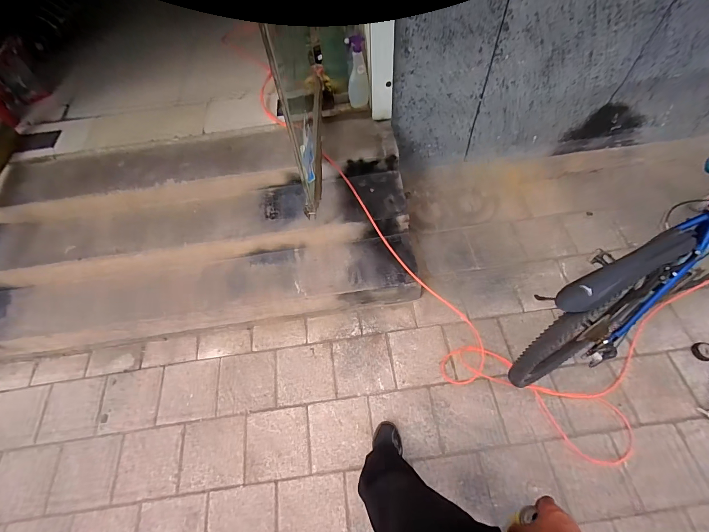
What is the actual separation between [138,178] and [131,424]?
102.0 cm

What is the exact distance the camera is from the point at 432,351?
1.44 m

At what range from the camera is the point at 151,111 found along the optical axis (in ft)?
6.06

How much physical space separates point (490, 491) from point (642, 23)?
1.83 meters

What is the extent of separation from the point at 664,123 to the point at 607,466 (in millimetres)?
1611

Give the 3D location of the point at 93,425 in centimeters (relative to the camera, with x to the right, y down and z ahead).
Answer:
(-105.8, 64.5, 137.7)

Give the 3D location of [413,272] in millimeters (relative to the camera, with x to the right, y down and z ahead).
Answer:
(250, 26, 1427)

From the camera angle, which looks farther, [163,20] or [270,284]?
[163,20]

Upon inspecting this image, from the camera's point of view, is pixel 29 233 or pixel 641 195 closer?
pixel 29 233

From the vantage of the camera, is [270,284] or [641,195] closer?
[270,284]

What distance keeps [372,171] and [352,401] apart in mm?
977

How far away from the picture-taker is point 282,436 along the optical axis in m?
1.32

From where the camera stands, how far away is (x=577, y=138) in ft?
5.75

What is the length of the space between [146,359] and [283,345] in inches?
23.80

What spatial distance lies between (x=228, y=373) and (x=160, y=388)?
0.954ft

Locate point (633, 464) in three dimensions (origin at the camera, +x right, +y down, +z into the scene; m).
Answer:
(0.978, 0.694, 1.191)

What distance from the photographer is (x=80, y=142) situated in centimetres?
158.9

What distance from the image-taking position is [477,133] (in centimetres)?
169.4

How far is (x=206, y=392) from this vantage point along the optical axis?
141.1 cm

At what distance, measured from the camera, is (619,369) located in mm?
1341

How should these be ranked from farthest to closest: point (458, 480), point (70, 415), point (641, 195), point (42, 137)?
point (641, 195) → point (42, 137) → point (70, 415) → point (458, 480)

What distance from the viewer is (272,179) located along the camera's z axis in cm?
153.6

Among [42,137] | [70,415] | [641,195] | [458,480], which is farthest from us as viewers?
[641,195]
